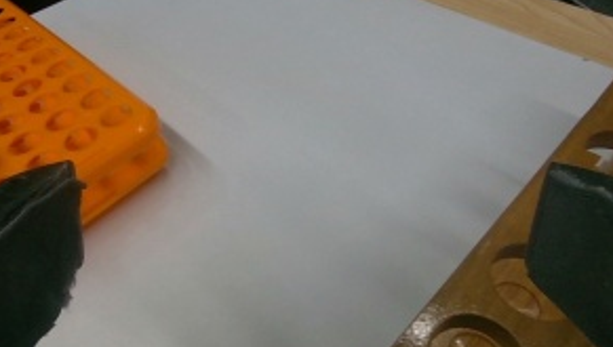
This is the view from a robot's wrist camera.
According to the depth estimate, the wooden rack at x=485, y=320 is one hundred twenty-six millimetres from the camera.
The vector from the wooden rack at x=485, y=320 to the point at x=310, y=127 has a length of one hundred eighty-eight millimetres.
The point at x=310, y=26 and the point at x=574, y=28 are two hundred twelve millimetres apart.
